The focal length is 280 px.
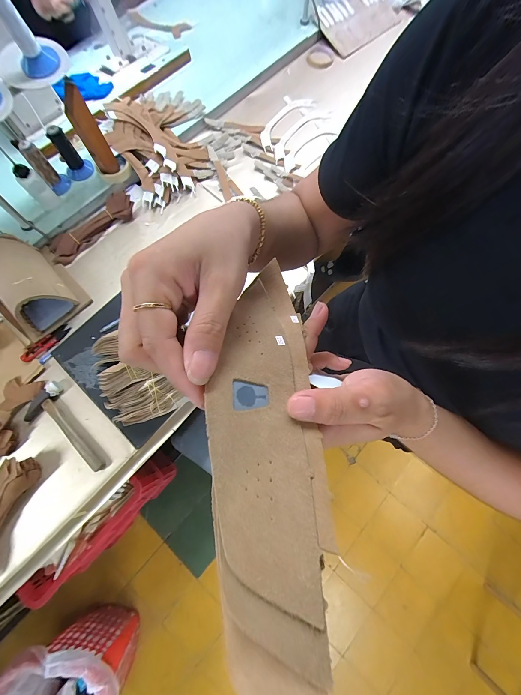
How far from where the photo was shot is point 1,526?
21.54 inches

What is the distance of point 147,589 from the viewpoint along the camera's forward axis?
1149 mm

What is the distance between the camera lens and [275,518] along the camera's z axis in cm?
12.8

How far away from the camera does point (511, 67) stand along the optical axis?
5.28 inches

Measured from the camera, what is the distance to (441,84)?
161 millimetres

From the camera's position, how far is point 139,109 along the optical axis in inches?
29.26

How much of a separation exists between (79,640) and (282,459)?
1295 millimetres

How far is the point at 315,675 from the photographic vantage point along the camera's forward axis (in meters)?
0.095

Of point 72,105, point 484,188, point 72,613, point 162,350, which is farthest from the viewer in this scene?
point 72,613

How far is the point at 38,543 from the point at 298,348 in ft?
2.307

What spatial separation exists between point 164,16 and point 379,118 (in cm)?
115.7

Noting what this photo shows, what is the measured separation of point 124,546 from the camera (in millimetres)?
1174

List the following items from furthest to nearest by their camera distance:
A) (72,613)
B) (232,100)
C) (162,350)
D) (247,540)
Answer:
1. (72,613)
2. (232,100)
3. (162,350)
4. (247,540)

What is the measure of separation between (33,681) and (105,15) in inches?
73.92

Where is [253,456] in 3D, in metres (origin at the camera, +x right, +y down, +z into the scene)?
(-0.004, 0.056, 0.143)

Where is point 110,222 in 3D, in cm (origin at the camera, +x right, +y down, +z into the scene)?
(-38.8, -32.5, 72.5)

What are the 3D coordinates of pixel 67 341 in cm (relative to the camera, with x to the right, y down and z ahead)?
(-43.7, -1.3, 63.4)

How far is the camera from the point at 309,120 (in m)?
0.839

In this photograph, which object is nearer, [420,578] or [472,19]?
[472,19]

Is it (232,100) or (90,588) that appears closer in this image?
(232,100)

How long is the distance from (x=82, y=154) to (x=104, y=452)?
30.83 inches

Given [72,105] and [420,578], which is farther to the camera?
[420,578]

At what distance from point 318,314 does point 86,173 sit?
87.0cm
